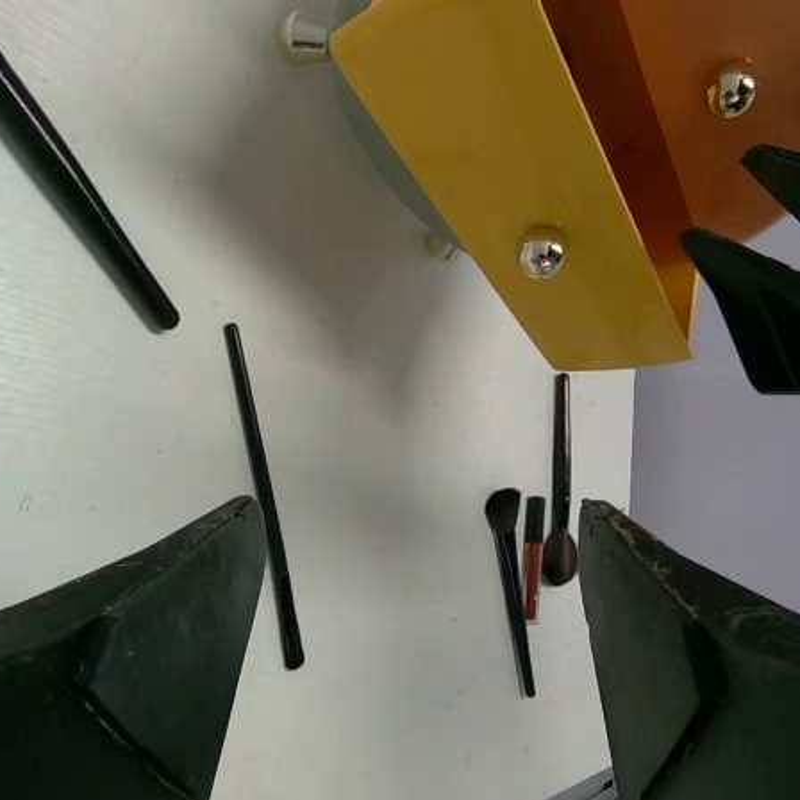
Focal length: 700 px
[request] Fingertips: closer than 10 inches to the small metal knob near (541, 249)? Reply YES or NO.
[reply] YES
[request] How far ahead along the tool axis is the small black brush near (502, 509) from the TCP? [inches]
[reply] 8.4 inches
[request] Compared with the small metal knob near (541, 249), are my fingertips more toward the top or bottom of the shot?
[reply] bottom
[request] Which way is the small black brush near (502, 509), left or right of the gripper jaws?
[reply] right
